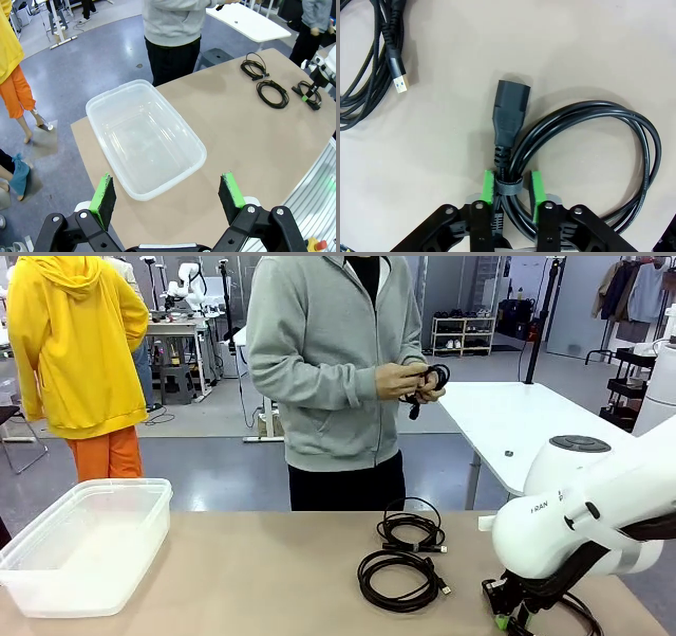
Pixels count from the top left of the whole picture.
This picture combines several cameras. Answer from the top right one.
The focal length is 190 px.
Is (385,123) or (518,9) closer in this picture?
(518,9)

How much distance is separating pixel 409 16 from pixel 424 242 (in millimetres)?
155

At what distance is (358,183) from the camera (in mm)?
166

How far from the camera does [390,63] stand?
0.117 metres

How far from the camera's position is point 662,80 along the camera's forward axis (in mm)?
129

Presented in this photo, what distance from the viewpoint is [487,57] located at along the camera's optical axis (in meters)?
0.128

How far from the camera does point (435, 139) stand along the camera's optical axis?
0.147 metres

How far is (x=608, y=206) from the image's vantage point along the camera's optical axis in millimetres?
167

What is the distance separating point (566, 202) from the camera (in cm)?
16.4

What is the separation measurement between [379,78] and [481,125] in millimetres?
93

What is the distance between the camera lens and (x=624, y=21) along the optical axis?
0.116 meters

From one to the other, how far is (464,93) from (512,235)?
14.6 centimetres

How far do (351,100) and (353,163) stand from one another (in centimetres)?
7.2

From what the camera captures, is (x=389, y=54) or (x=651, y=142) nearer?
(x=389, y=54)

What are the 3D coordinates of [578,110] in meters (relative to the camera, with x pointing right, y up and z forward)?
(0.050, 0.014, 0.132)

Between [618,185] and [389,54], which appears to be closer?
[389,54]

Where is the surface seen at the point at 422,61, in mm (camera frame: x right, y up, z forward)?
(-65, 52, 129)

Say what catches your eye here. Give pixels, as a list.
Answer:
- coiled thick black power cable (510, 107)
